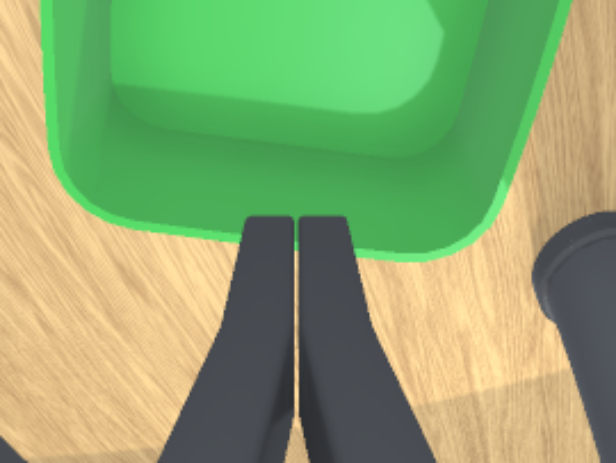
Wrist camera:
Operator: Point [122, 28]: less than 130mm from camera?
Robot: Nope
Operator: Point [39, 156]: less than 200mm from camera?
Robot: Nope
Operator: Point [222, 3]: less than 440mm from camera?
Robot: Yep
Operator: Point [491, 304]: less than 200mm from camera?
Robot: Nope
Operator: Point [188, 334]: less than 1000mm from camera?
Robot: Yep
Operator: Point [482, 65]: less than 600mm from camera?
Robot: Yep
